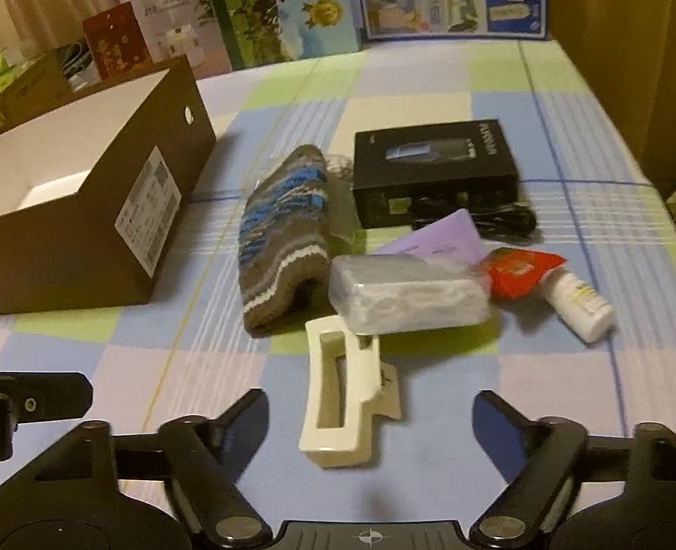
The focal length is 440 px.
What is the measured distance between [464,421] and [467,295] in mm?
70

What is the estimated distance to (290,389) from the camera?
0.883ft

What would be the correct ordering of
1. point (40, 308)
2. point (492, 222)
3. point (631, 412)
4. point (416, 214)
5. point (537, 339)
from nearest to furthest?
point (631, 412), point (537, 339), point (492, 222), point (416, 214), point (40, 308)

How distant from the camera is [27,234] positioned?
289 mm

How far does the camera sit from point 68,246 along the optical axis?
0.978 feet

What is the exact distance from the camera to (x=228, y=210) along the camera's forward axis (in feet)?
1.341

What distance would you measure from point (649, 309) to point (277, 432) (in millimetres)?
254

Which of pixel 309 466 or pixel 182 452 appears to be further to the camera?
pixel 309 466

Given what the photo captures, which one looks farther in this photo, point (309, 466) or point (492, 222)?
point (492, 222)

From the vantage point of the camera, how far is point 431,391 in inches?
9.81

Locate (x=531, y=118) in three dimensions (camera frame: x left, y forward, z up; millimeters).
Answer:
(-199, 421, 166)

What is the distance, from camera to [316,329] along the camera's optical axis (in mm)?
264

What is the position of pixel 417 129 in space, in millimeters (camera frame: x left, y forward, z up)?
(-65, 358, 121)

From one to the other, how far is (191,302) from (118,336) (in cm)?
6.8

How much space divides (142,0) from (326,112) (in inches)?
14.96

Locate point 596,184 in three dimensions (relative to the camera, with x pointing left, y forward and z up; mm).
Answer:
(-223, 340, 81)

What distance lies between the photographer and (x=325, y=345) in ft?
0.844

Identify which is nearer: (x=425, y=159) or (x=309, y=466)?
(x=309, y=466)

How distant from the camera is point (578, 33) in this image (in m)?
0.615

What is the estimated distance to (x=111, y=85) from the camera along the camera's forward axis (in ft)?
1.453

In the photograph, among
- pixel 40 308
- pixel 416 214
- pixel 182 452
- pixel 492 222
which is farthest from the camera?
pixel 40 308

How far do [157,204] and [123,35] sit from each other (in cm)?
46.3

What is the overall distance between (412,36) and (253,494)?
63.4 cm
